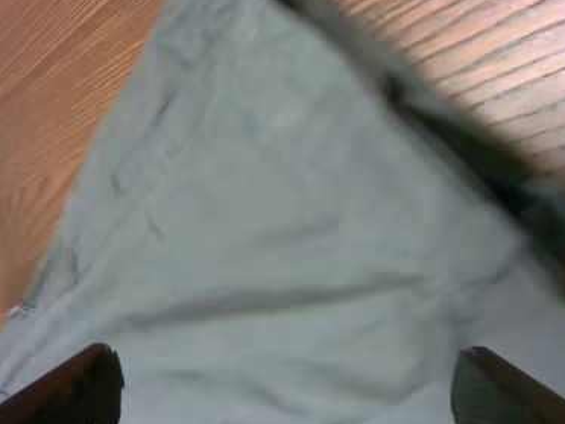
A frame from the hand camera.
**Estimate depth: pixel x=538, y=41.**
201 millimetres

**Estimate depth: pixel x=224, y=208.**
330 millimetres

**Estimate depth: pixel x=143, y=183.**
373 millimetres

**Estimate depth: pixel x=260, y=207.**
311 millimetres

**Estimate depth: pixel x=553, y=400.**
70 millimetres

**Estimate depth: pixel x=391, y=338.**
273 millimetres

